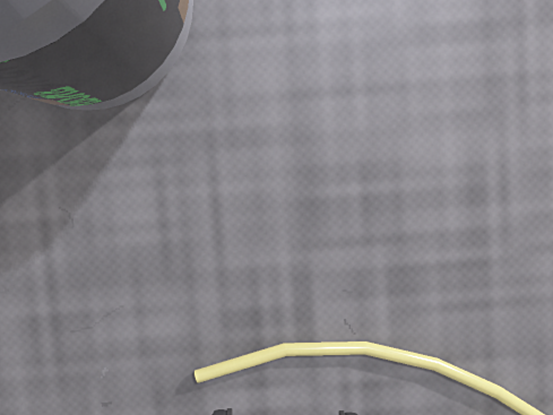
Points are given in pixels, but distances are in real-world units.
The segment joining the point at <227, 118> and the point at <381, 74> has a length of 0.04m.
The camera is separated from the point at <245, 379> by 0.17m.
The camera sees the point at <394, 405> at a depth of 0.17m.
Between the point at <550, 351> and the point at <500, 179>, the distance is 0.05m.
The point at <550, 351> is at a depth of 0.18m.
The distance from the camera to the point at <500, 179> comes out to 0.17m.
